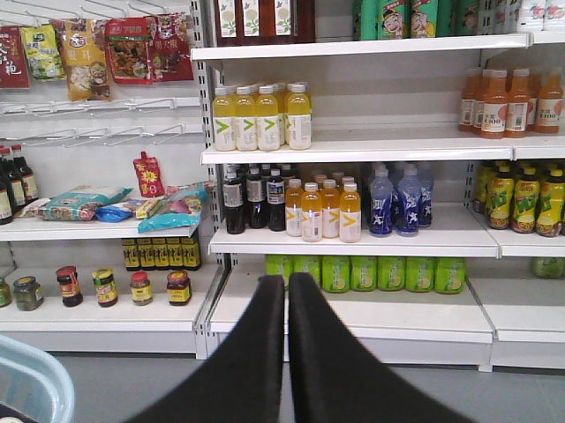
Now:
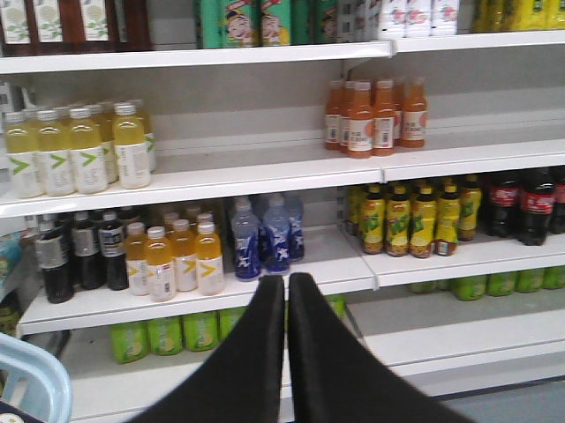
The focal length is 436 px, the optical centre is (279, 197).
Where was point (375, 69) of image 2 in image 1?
[512, 58]
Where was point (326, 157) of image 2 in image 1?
[459, 136]
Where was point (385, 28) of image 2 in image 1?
[524, 22]
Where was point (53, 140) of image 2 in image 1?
[246, 109]
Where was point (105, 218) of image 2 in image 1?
[272, 173]
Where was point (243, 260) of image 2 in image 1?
[377, 218]
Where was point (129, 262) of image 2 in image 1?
[288, 208]
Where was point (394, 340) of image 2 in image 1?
[511, 310]
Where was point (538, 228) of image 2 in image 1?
out of view
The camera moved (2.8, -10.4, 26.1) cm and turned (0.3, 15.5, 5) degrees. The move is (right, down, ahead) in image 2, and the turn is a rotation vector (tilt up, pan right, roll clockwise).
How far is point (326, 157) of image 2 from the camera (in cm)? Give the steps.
Match in image 1: (459, 136)
Lens distortion: small
Corrected for the turn = (459, 136) rotated by (-0.3, -15.5, -5) degrees = (327, 133)
Parallax in y = 133 − 157 = -24 px
Pixels from centre = 133 − 197 = -64 px
Depth = (focal length × move down − pixels from centre × move ahead) ÷ parallax = (436 × (-10.4) − (-64) × 26.1) ÷ (-24) = (-4534.4 − (-1670.4)) ÷ (-24) = -2864 ÷ (-24) = 119.3 cm
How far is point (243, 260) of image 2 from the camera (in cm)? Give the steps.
Match in image 1: (377, 218)
Lens distortion: small
Corrected for the turn = (377, 218) rotated by (-0.3, -15.5, -5) degrees = (259, 216)
Parallax in y = 216 − 260 = -44 px
Pixels from centre = 216 − 197 = 19 px
Depth = (focal length × move down − pixels from centre × move ahead) ÷ parallax = (436 × (-10.4) − 19 × 26.1) ÷ (-44) = (-4534.4 − 495.9) ÷ (-44) = -5030.3 ÷ (-44) = 114.3 cm
